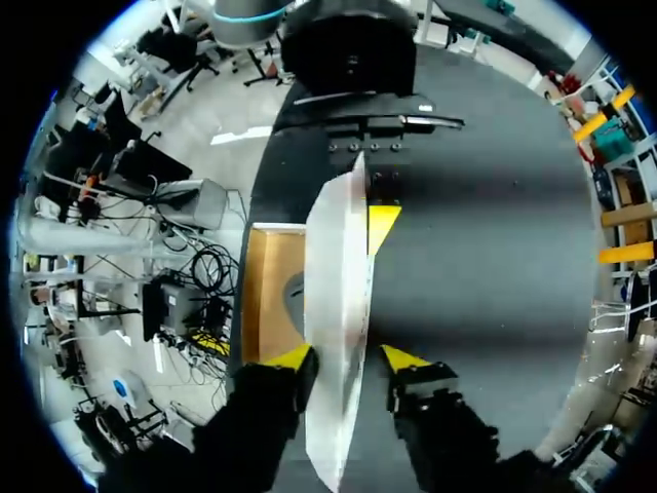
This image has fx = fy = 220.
Q1. which is nearer, the point at 250,340 or the point at 227,257
1. the point at 227,257
2. the point at 250,340
A1. 2. the point at 250,340

Q2. Could you tell me how far apart the point at 445,294 and the point at 310,302 really are?
1. 20.2 centimeters
2. 9.7 centimeters
A2. 1. 20.2 centimeters

Q3. Distance from the point at 250,340 to the point at 236,216?
1. 818.9 centimeters
2. 190.5 centimeters
3. 394.9 centimeters
4. 91.9 centimeters
A3. 4. 91.9 centimeters

Q4. Is the point at 310,302 nearer to the camera than the point at 195,347, or the other way round?
1. the point at 310,302
2. the point at 195,347
A4. 1. the point at 310,302

